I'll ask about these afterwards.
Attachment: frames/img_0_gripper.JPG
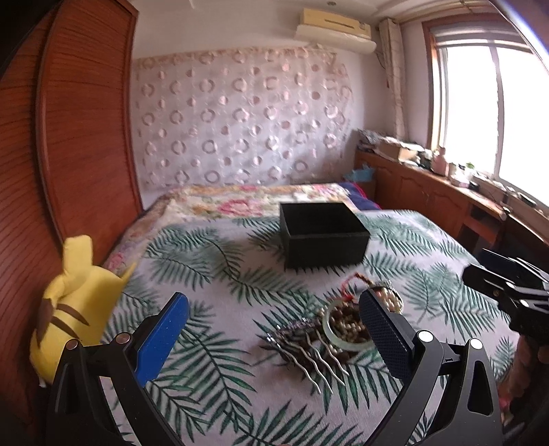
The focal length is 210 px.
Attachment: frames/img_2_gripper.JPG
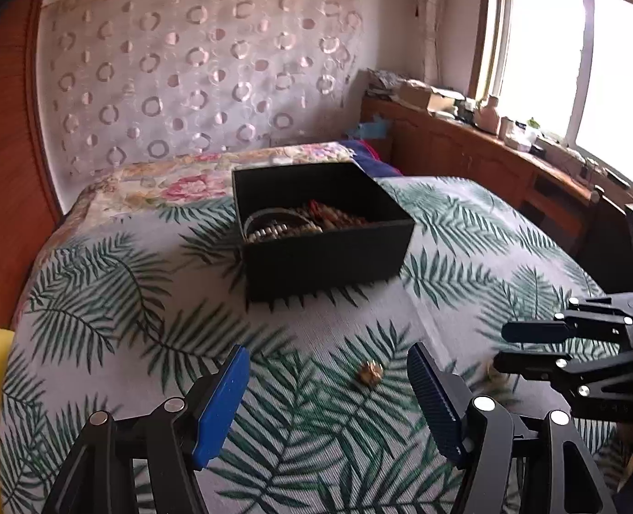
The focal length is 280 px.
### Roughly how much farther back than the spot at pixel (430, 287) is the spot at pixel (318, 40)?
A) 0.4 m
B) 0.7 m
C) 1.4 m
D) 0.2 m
C)

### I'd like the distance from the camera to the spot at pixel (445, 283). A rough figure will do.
0.2 m

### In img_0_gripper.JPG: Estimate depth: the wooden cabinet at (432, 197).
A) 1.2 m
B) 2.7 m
A)

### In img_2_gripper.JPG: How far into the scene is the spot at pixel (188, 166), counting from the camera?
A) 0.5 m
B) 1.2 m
B)

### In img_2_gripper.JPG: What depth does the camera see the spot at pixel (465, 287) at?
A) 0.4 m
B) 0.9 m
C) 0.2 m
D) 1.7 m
C)

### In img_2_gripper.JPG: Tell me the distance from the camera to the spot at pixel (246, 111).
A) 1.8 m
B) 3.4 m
A)

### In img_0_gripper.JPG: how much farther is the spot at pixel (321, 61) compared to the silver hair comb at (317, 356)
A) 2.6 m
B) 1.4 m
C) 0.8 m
B)

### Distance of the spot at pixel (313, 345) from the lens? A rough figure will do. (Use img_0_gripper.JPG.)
0.2 m

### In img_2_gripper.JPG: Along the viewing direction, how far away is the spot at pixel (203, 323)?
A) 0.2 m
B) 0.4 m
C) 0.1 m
A)

